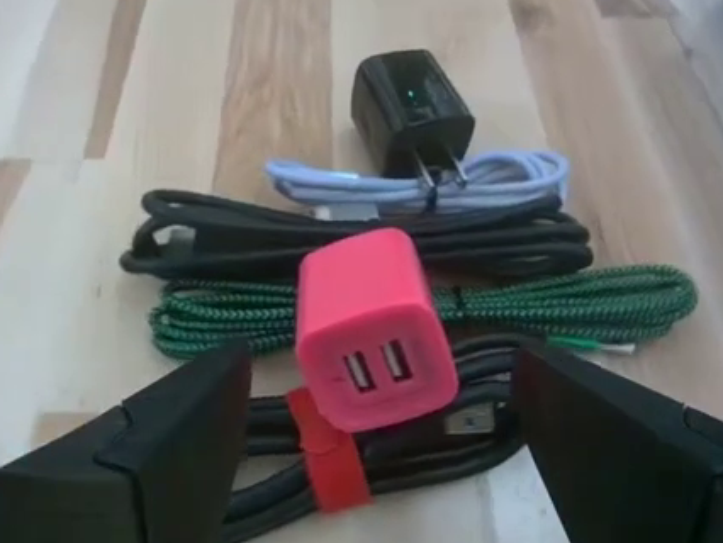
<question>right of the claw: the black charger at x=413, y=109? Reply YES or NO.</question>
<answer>YES.</answer>
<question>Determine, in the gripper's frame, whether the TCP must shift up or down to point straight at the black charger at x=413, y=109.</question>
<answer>Up.</answer>
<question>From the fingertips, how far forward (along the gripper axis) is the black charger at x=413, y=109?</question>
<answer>About 10.1cm.</answer>
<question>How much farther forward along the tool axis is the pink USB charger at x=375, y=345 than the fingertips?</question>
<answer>About 1.3cm.</answer>
